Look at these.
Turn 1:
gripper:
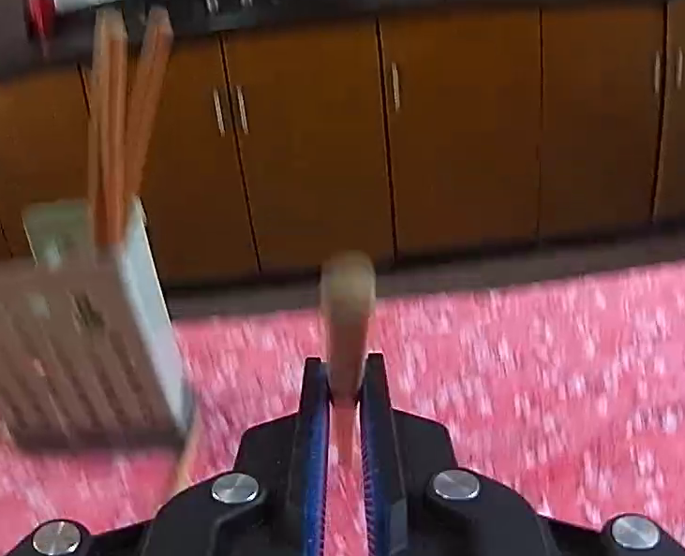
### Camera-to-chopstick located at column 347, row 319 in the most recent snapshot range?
0.10 m

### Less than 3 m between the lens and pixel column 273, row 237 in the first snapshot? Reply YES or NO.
YES

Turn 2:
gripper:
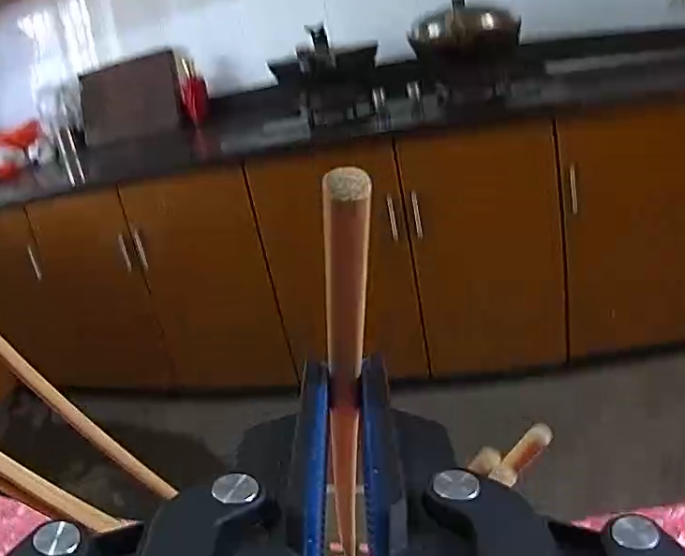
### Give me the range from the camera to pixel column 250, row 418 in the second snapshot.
1.67 m

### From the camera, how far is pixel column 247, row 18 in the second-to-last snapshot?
1.28 m

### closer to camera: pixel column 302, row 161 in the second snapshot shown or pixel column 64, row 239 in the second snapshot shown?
pixel column 302, row 161 in the second snapshot shown

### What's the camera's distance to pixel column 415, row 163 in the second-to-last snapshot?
1.48 m

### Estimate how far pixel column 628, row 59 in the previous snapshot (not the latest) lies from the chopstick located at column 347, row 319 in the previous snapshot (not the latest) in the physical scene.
1.57 m

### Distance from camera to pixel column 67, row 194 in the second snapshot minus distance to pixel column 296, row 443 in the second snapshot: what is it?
1.45 m

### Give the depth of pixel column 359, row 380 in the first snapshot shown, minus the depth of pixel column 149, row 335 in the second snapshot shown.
-1.59 m

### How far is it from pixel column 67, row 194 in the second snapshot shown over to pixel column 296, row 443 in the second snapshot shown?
1.67 m

